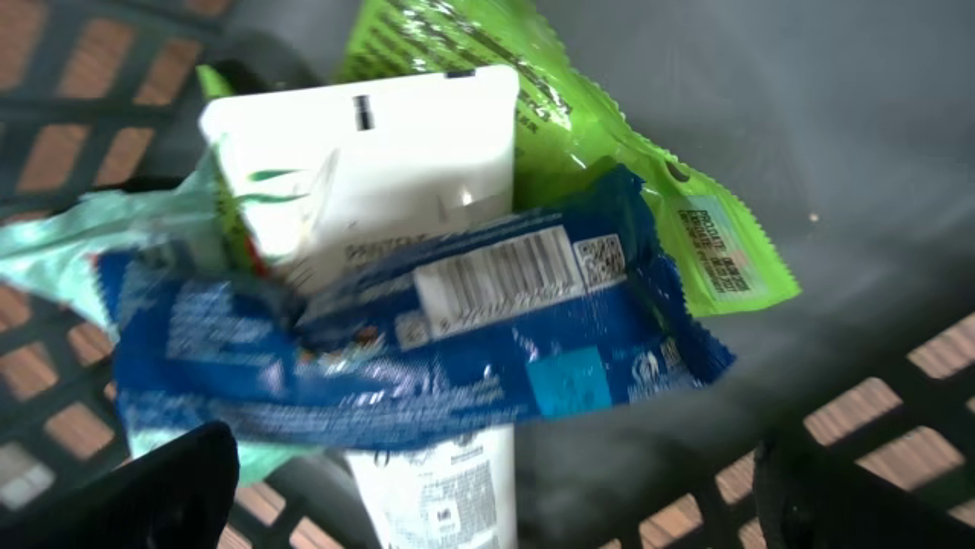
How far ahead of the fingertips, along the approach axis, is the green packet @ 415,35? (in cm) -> Close to 7.1cm.
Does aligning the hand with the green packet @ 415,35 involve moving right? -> No
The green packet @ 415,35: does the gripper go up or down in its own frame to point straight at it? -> It's up in the gripper's frame.
